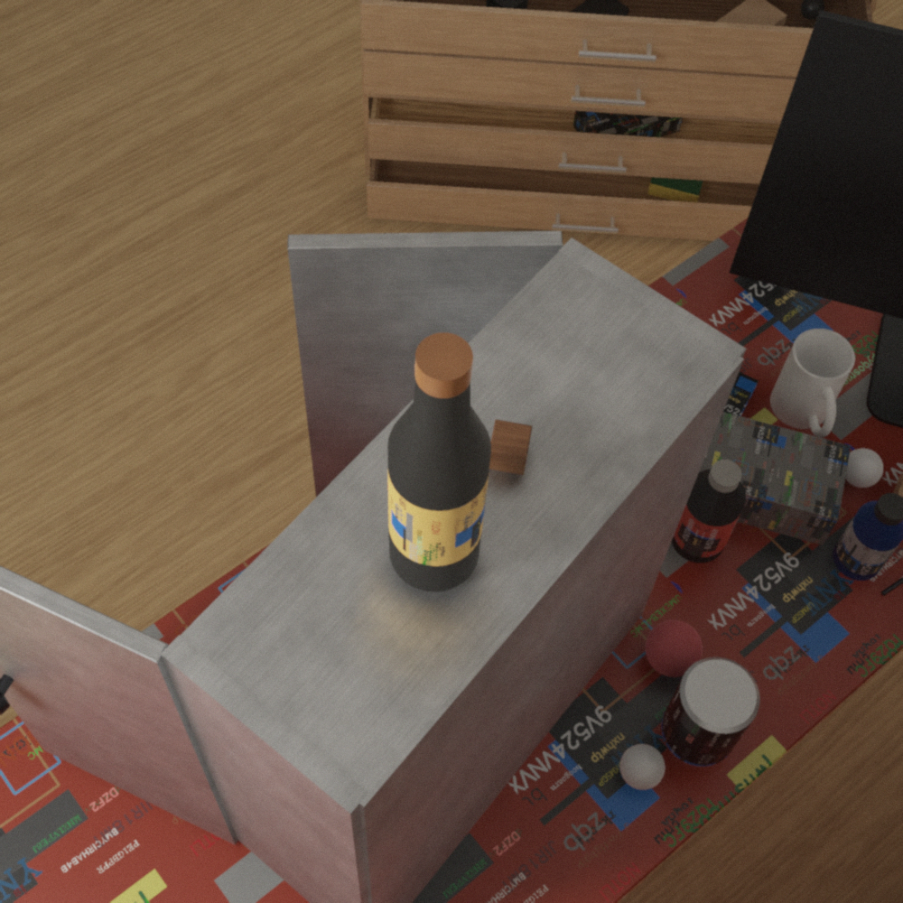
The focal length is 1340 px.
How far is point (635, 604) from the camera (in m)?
1.296
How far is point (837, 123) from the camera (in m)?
1.281
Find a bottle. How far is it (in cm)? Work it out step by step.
Position in the image: (438, 471)
Opposite edges: (387, 462), (489, 462)
Apparent span = 489 − 387 = 102 px
Real span ≈ 5.8 cm
Depth = focal length × real span / apparent span = 1340 × 5.8 / 102 = 76.2 cm
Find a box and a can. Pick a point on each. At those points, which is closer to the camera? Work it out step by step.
Box: pixel (783, 476), depth ≈ 140.9 cm
Can: pixel (710, 711), depth ≈ 122.6 cm
Depths: 122.6 < 140.9
Closer to the camera: can
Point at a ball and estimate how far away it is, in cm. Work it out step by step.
Position in the image: (673, 647)
Opposite edges: (652, 665), (693, 628)
Apparent span = √((693 − 652)² + (665 − 628)²) = 55 px
Real span ≈ 5.4 cm
Depth = focal length × real span / apparent span = 1340 × 5.4 / 55 = 131.6 cm
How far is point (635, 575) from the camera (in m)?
1.179
